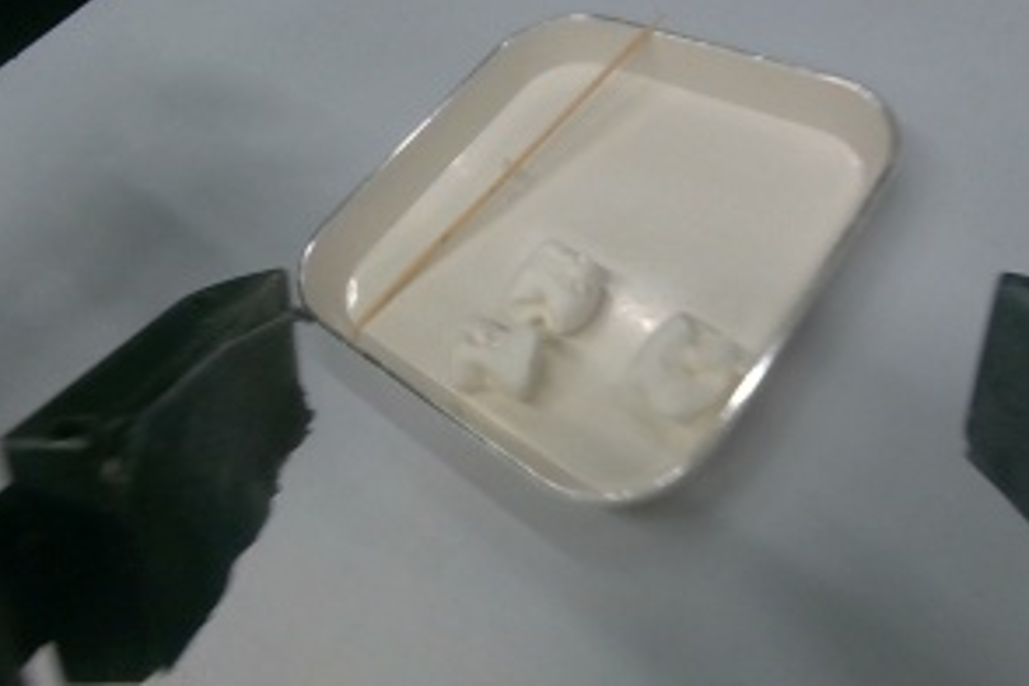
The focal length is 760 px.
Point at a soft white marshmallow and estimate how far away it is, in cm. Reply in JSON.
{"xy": [554, 299], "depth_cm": 22.5}
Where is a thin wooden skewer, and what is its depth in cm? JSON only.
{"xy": [642, 36], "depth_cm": 27.2}
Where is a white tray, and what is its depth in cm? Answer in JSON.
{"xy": [701, 183], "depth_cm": 24.4}
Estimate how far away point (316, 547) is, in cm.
21.0
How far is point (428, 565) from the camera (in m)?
0.198
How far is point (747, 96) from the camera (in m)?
0.254
